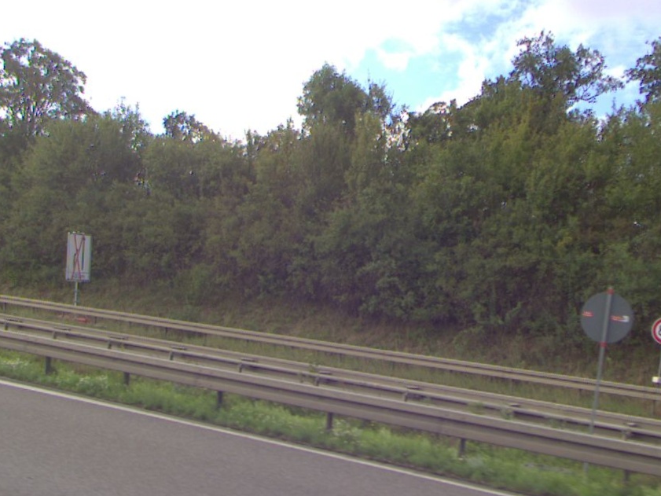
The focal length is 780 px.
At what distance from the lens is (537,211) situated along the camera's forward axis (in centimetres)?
2817

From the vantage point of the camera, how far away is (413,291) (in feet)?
93.8

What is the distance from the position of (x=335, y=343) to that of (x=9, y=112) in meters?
37.0

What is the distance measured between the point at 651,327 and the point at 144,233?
809 inches

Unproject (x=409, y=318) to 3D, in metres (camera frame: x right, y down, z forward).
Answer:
(2.95, 2.58, 29.07)

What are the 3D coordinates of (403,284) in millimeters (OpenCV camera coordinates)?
(2709, 1334, 28722)

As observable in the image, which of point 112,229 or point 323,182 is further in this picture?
point 112,229

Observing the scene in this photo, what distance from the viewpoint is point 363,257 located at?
29885 mm

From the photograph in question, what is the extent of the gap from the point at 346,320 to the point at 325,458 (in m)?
20.6

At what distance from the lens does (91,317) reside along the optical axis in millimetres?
33998

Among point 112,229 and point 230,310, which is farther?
point 112,229

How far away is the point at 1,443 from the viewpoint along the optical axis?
7460 millimetres

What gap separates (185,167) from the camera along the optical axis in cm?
4024

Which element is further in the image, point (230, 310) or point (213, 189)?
point (213, 189)

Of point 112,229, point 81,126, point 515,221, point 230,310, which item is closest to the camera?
point 515,221

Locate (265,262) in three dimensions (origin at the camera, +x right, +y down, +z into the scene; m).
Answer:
(-2.83, 0.62, 33.56)

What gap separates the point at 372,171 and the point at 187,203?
947 centimetres

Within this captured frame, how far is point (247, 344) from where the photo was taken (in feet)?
91.3

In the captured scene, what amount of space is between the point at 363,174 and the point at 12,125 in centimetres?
3153

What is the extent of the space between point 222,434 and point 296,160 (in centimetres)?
2559

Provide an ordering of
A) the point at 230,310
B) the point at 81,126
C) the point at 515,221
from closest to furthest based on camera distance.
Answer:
the point at 515,221 → the point at 230,310 → the point at 81,126

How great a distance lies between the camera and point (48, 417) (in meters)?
9.38

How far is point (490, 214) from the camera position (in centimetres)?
3021
